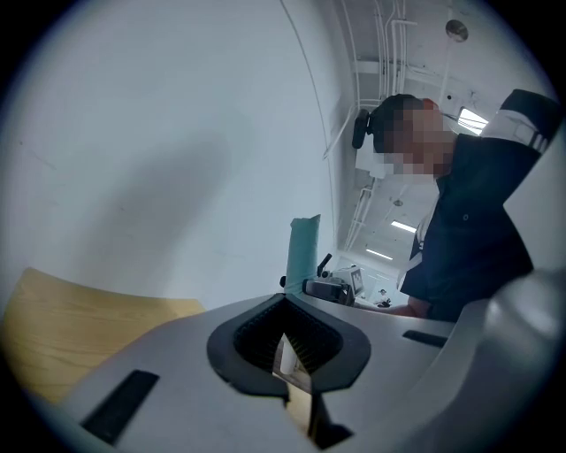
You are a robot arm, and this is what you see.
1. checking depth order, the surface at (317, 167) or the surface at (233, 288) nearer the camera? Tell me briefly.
The surface at (233, 288) is the nearer one.
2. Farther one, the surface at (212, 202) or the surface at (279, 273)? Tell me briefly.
The surface at (279, 273).
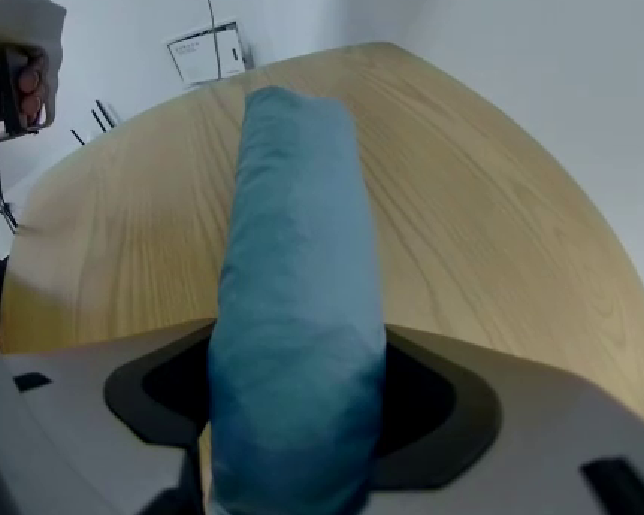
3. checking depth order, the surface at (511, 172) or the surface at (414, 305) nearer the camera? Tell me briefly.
The surface at (414, 305) is the nearer one.
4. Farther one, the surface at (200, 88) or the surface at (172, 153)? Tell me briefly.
The surface at (200, 88).
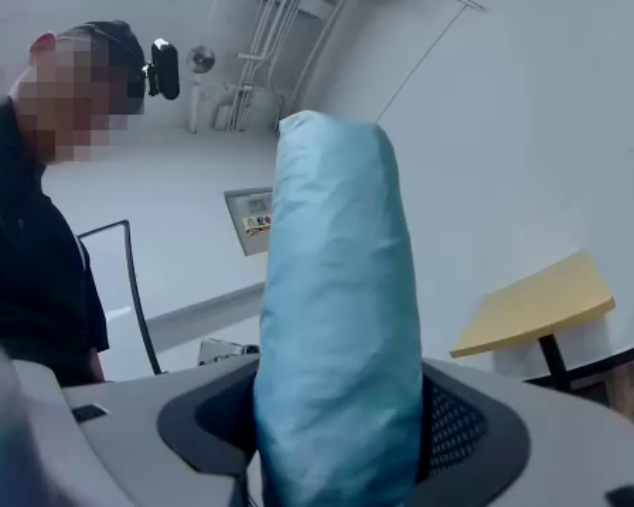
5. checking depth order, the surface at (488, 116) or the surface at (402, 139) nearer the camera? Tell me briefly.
The surface at (488, 116) is the nearer one.
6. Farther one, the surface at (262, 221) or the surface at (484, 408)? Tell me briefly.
The surface at (262, 221).
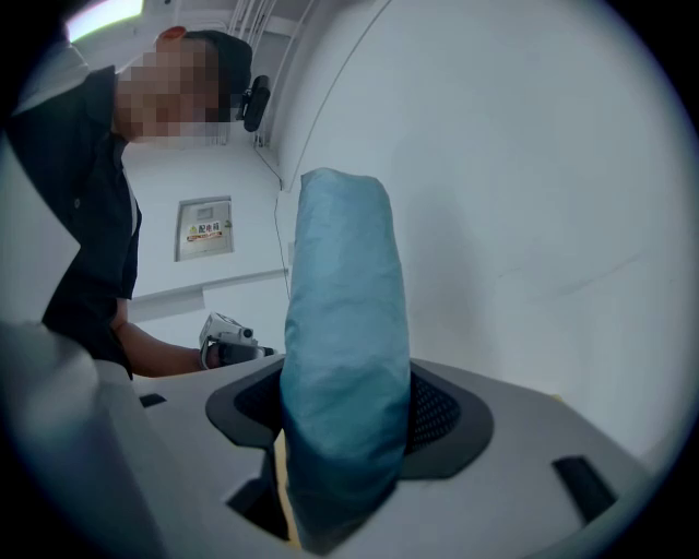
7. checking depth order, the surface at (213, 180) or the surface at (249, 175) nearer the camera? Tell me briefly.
The surface at (213, 180) is the nearer one.
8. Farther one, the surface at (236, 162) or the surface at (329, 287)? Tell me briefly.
The surface at (236, 162).
